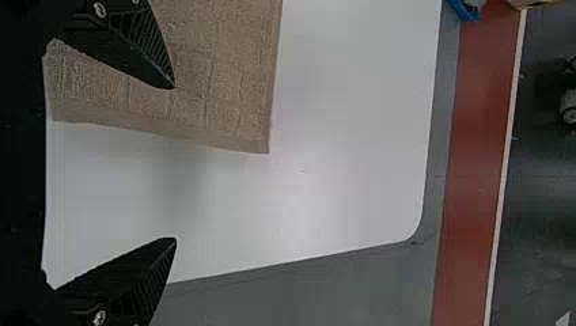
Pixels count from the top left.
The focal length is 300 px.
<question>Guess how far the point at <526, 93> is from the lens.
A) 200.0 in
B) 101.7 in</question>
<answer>B) 101.7 in</answer>
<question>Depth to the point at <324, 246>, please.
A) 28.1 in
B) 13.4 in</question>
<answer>B) 13.4 in</answer>
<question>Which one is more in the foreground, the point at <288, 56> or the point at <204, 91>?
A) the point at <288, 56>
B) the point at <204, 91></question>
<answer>B) the point at <204, 91></answer>
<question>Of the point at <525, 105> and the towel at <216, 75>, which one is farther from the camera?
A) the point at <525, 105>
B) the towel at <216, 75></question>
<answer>A) the point at <525, 105></answer>
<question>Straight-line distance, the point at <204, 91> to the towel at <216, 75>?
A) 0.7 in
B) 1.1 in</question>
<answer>A) 0.7 in</answer>
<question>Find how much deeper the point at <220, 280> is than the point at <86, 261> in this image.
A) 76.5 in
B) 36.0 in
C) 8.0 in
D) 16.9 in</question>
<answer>B) 36.0 in</answer>
